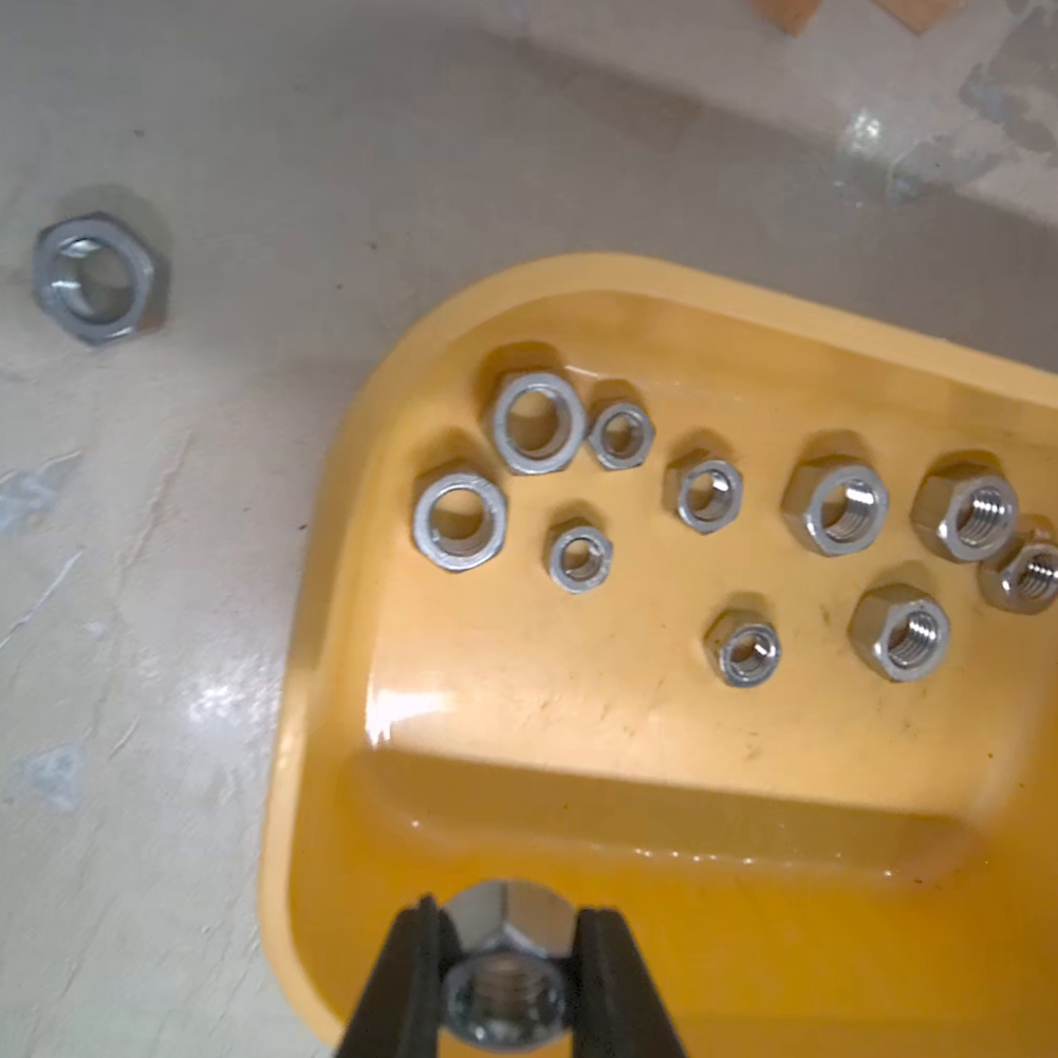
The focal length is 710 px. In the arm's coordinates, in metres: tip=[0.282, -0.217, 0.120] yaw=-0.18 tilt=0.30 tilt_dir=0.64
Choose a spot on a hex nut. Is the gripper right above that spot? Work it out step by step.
Hex nut: pixel (833, 501)
Where the gripper would land: (516, 943)
Offset right in the image ~ 0.112 m
Offset up in the image ~ 0.033 m
Image right, in the arm's axes = (cos(yaw), sin(yaw)) = (cos(-0.18), sin(-0.18)) = (0.984, -0.179)
Image up, in the arm's axes = (-sin(yaw), cos(yaw)) = (0.179, 0.984)
Move = offset right * image right + offset up * image up = 0.112 * (0.984, -0.179) + 0.033 * (0.179, 0.984) = (0.116, 0.012) m
Target = tip + move = (0.282, -0.217) + (0.116, 0.012) = (0.398, -0.205) m
Length of the move = sqrt(0.116**2 + 0.012**2) = 0.117 m
Lined up (within 0.02 m)? 0.117 >= 0.02, so no
